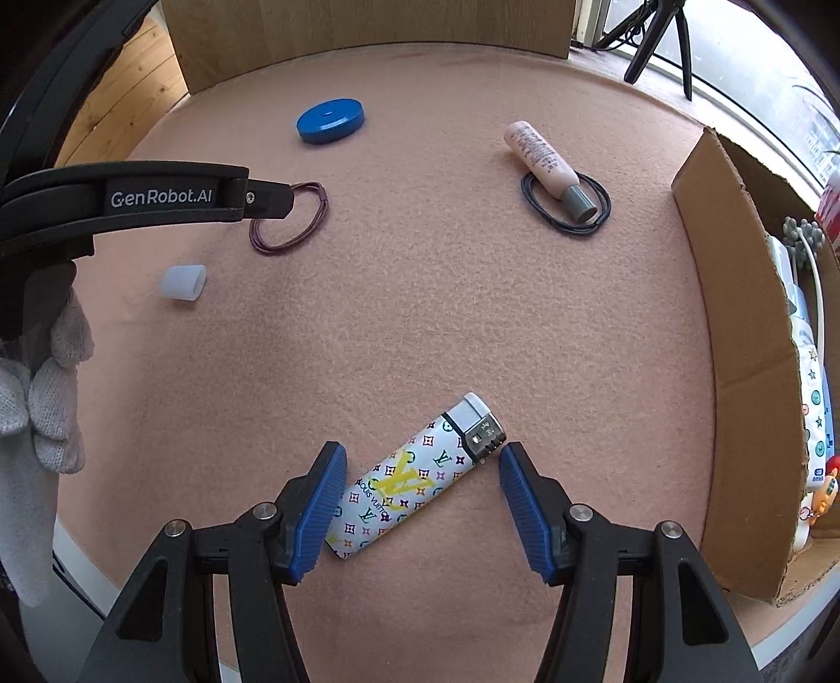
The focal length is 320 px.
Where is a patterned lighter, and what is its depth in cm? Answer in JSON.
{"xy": [414, 476], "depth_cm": 11.2}
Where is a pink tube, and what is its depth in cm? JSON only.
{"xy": [546, 162], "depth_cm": 14.0}
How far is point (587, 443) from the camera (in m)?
0.120
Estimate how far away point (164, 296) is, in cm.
14.7
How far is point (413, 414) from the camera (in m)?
0.128
